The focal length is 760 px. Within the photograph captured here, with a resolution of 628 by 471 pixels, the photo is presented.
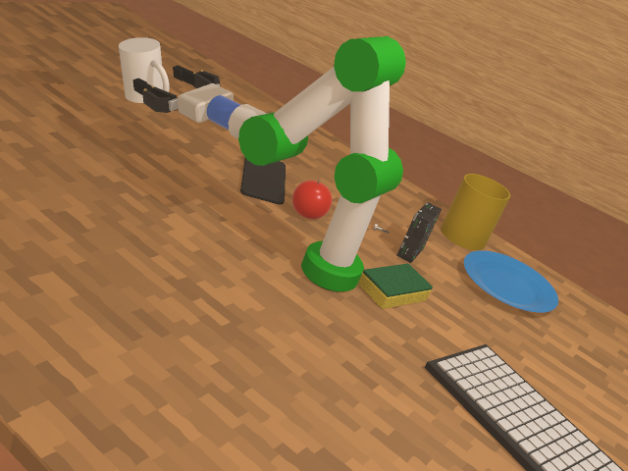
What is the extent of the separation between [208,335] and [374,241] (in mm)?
434

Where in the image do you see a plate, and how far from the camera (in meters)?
(510, 281), 1.329 meters

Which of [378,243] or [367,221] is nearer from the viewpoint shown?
[367,221]

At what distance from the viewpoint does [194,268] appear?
106.8 centimetres

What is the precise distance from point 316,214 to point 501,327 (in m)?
0.352

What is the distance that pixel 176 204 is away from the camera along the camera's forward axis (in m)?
1.198

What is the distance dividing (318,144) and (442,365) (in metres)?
0.687

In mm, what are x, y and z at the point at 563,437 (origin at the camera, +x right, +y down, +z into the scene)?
(326, 263, 982)

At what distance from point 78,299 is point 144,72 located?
47.0 centimetres

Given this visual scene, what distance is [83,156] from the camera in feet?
4.051

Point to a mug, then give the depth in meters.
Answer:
[475,212], 1.356 meters

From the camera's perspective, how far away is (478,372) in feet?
3.420

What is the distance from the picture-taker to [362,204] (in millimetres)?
1072

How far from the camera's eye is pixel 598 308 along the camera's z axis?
1.355 meters

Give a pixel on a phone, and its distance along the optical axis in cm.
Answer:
[264, 182], 134.2 cm

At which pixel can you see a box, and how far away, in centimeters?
[419, 232], 125.0 centimeters

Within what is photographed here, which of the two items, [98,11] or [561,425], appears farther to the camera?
[98,11]

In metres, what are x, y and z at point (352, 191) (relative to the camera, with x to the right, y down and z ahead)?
(0.054, -0.061, 1.056)

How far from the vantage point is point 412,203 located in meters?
1.484

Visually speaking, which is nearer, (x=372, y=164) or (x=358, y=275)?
(x=372, y=164)

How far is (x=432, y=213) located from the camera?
1.266 m
